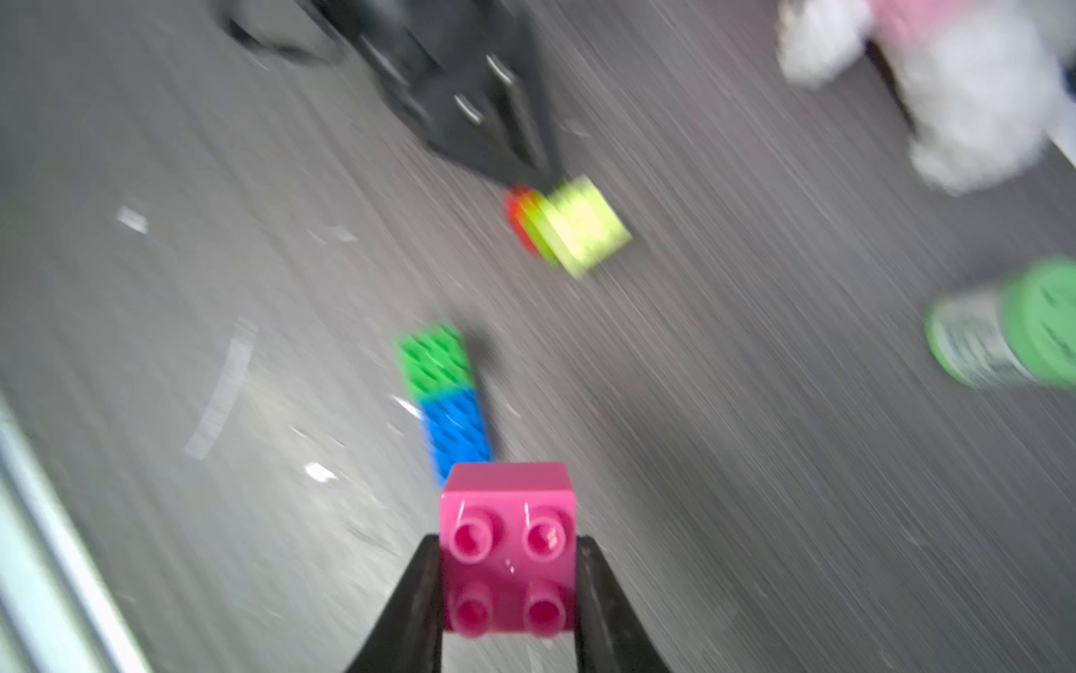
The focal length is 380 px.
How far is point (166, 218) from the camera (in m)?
0.238
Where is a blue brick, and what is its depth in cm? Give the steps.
Position in the image: (457, 440)
Opposite edges: (427, 443), (485, 429)
Apparent size = √((485 − 427)² + (443 − 429)²) = 60 px
True size ≈ 3.2 cm
Distance from the camera = focal length × true size ÷ apparent size = 380 × 3.2 ÷ 60 = 20.3 cm
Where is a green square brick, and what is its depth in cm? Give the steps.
Position in the image: (431, 354)
Opposite edges: (401, 370), (465, 353)
Apparent size = √((465 − 401)² + (370 − 353)²) = 66 px
True size ≈ 3.5 cm
Distance from the camera = focal length × true size ÷ apparent size = 380 × 3.5 ÷ 66 = 20.2 cm
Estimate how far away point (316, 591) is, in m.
0.212
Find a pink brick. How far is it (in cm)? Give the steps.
Position in the image: (506, 503)
Opposite edges: (441, 550), (575, 550)
Apparent size = 575 − 441 = 134 px
True size ≈ 3.0 cm
Distance from the camera = focal length × true size ÷ apparent size = 380 × 3.0 ÷ 134 = 8.5 cm
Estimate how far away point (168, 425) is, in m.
0.219
